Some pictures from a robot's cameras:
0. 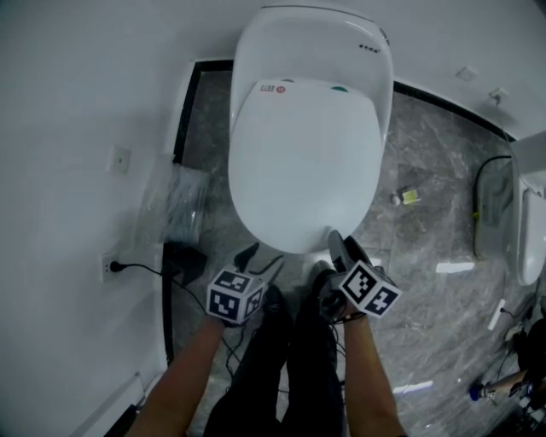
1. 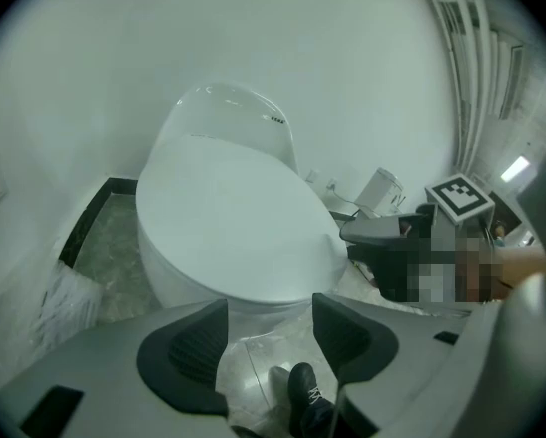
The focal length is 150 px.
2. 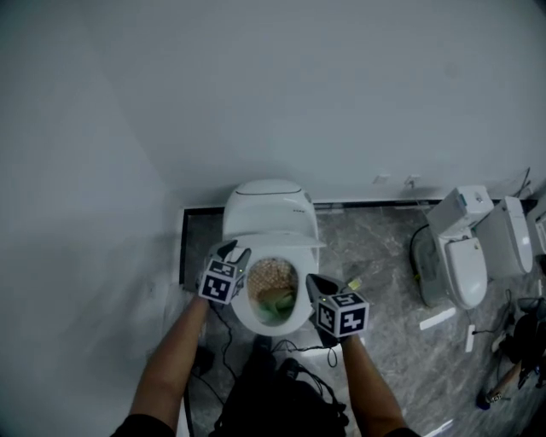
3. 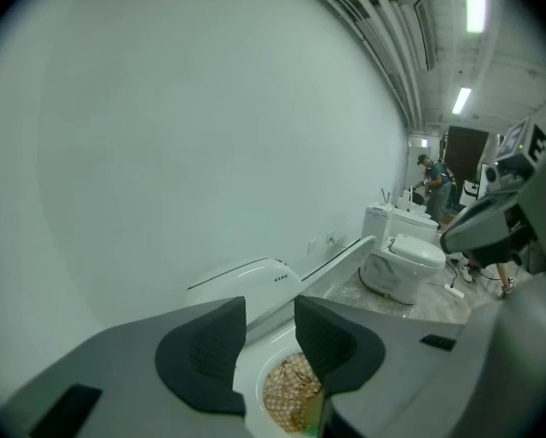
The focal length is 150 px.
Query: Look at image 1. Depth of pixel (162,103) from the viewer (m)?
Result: 0.451
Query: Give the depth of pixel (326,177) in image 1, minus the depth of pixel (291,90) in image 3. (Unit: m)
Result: 0.466
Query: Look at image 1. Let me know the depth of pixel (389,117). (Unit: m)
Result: 0.892
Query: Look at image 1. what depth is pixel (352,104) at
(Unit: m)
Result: 0.751
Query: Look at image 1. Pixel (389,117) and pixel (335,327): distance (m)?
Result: 1.490
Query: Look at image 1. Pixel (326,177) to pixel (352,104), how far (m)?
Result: 0.528
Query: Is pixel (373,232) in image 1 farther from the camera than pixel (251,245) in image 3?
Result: no
